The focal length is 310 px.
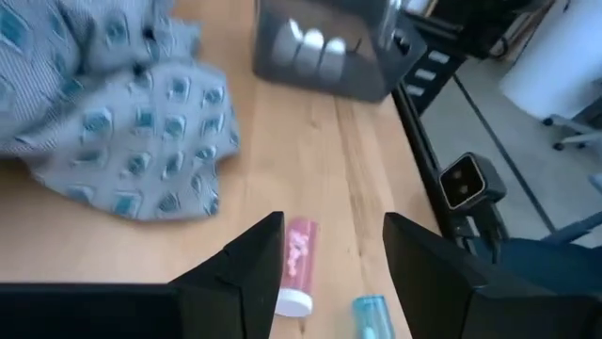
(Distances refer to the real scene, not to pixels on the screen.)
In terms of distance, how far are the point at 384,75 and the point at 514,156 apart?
1.518m

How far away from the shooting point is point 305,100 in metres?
0.336

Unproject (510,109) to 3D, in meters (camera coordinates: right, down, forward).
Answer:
(1.286, -0.391, 1.876)

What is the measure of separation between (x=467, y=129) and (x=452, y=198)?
4.756 feet

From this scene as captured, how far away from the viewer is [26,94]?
15.4 cm

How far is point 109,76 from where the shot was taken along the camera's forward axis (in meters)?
0.206

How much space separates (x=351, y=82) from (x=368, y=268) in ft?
0.677

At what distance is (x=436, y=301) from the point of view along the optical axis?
70 millimetres

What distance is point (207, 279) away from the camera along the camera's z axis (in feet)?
0.204

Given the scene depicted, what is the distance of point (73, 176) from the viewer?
186 millimetres

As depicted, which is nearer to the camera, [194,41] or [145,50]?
[145,50]

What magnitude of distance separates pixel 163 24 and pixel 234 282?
0.289 meters

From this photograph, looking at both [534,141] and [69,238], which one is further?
[534,141]

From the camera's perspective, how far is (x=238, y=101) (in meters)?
0.304

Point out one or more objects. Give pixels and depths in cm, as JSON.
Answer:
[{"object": "teal tube", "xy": [370, 314], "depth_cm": 19.2}, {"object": "pink tube", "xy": [299, 266], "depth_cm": 19.5}]

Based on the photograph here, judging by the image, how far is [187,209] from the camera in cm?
20.3

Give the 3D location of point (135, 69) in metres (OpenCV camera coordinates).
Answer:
(-0.122, -0.075, 0.219)

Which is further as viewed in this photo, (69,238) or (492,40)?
(492,40)
